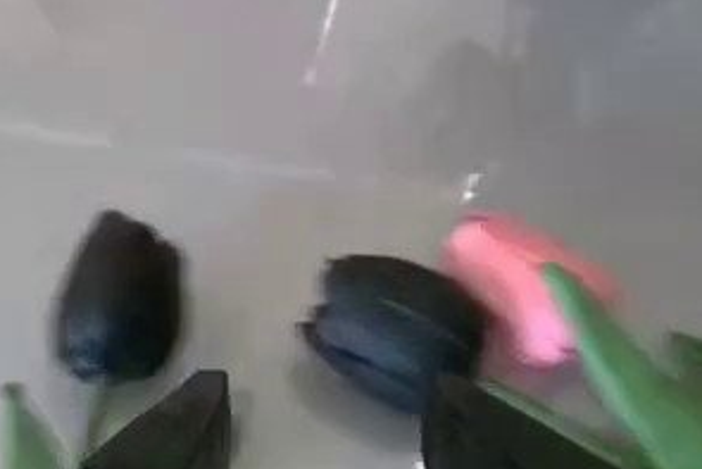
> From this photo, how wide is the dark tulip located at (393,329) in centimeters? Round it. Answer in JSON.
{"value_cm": 4}
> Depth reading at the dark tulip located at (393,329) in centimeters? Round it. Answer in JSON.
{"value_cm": 18}
